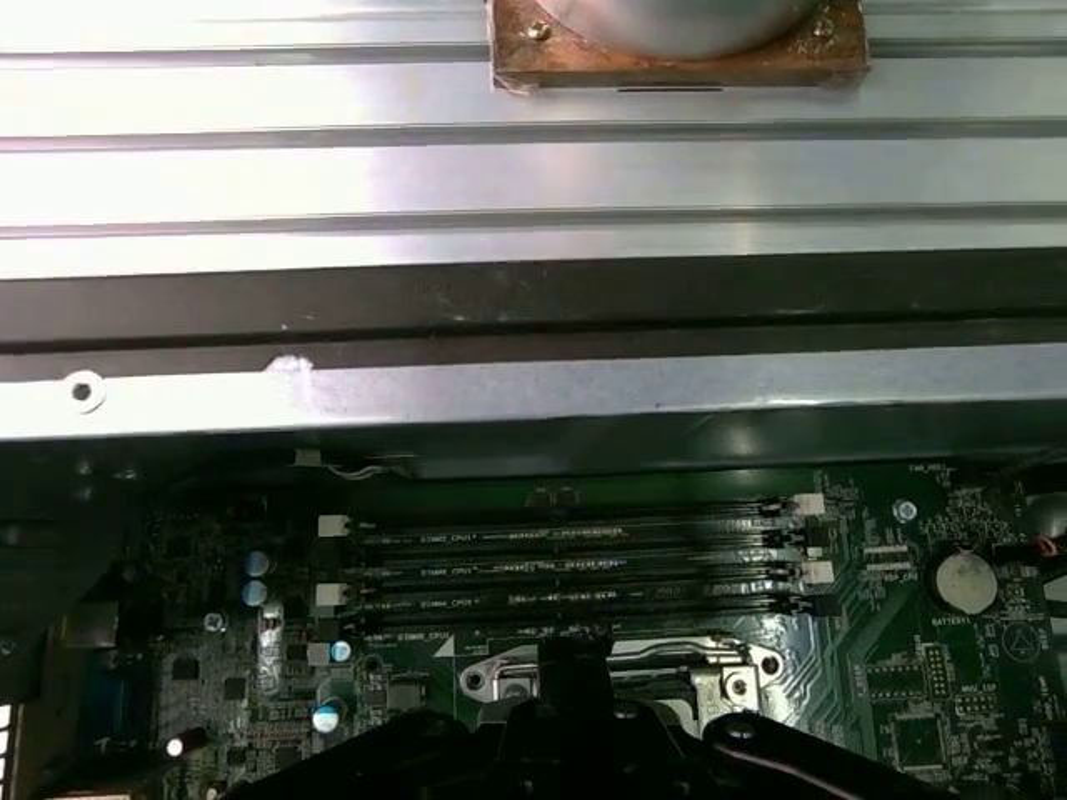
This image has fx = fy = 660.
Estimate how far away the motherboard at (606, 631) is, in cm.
21.8
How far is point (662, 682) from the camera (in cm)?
20.7
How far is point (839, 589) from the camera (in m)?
0.219
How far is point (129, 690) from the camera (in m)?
0.203
